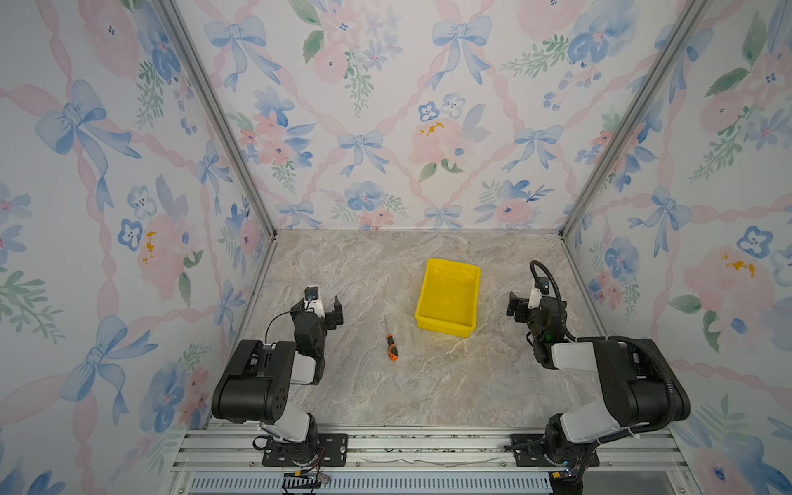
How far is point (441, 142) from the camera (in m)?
0.98
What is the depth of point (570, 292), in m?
1.05
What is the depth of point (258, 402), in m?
0.45
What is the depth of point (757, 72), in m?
0.59
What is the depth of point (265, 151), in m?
0.99
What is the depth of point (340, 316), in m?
0.88
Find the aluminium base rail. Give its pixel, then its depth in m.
(383, 459), 0.748 m
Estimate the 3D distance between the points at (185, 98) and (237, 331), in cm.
67.9
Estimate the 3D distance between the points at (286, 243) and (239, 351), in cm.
73.7
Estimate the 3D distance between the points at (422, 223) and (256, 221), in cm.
64.2
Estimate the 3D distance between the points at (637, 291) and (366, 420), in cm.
84.5
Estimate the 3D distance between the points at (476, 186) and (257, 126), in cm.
74.1
